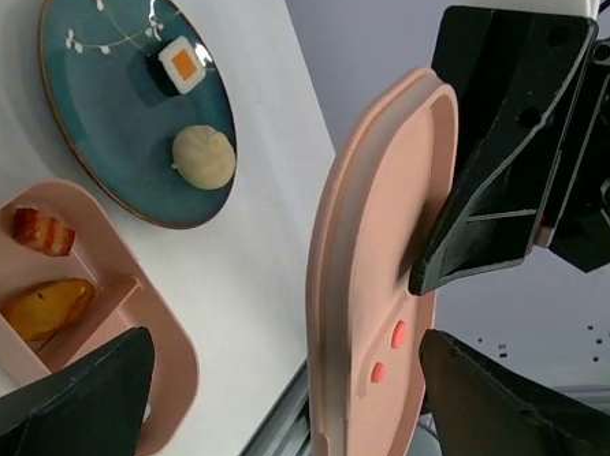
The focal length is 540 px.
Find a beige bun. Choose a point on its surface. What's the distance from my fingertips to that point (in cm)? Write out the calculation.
Where the fingertips would meet: at (289, 339), depth ~ 14.9 cm
Beige bun: at (204, 159), depth ~ 45.6 cm
Forward = object depth - fingertip depth = 45.6 - 14.9 = 30.7 cm
Right of the fingertips ~ -7.6 cm
Down from the fingertips ~ -11.4 cm
Distance = sqrt(forward**2 + right**2 + down**2) = sqrt(30.7**2 + (-7.6)**2 + (-11.4)**2) = 33.6 cm
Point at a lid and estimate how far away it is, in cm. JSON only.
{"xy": [363, 361], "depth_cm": 15.9}
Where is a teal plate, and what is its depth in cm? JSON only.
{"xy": [107, 22], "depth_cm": 42.1}
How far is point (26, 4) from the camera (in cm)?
37.2
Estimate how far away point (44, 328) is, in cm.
31.9
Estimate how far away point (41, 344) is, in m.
0.331
